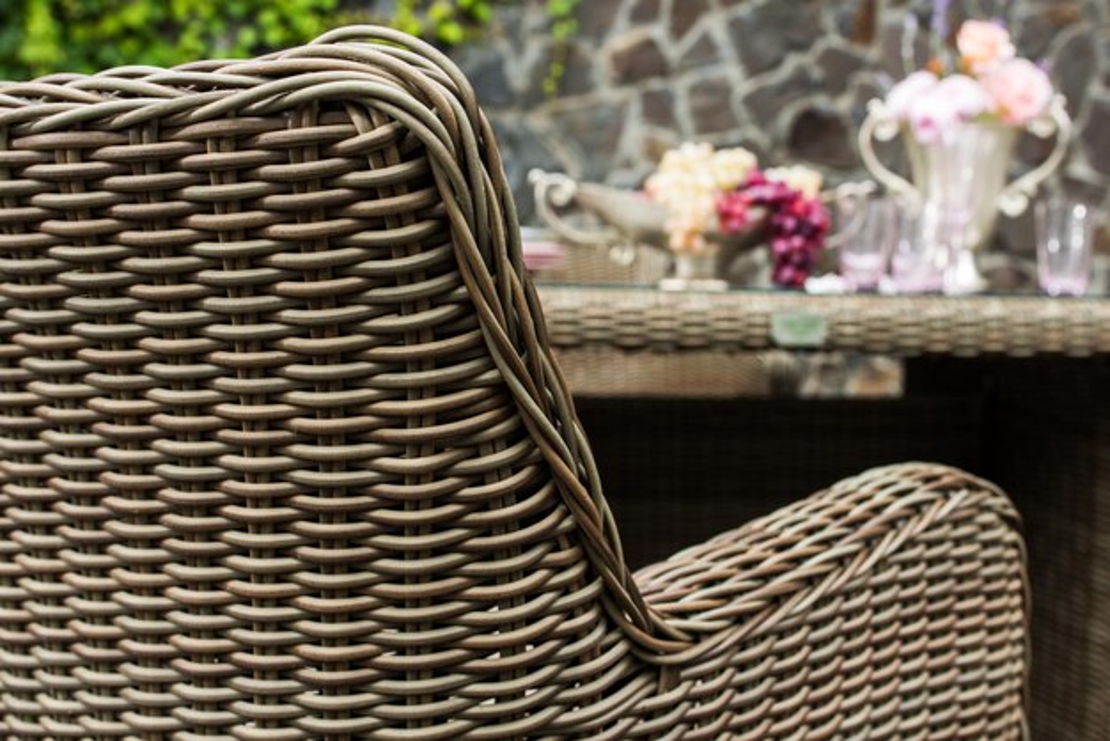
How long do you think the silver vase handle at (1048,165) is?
0.16 m.
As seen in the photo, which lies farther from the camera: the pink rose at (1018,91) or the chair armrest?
The pink rose.
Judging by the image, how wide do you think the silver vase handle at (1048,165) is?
0.06 m.
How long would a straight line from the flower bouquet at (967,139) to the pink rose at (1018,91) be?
0.08 m.
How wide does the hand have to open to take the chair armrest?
0.09 m.
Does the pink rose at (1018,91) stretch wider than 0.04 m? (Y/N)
Y.
